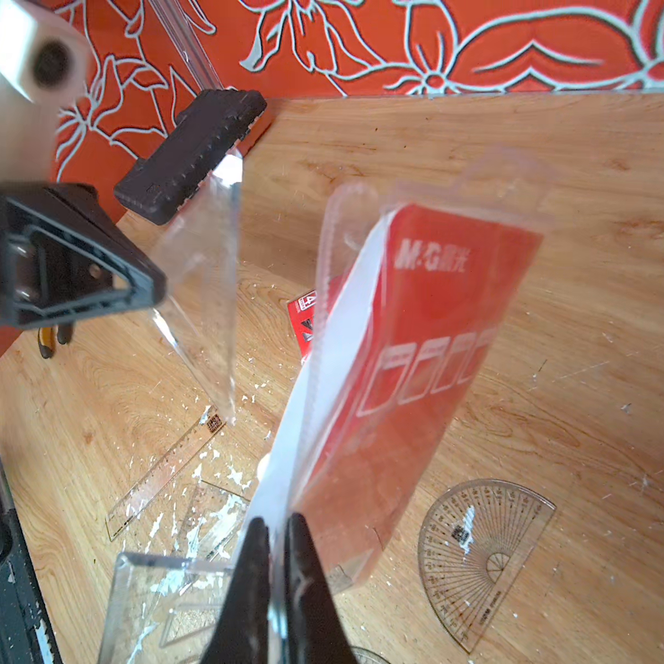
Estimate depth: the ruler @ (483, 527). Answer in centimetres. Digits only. 24.7
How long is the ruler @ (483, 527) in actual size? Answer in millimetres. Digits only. 92
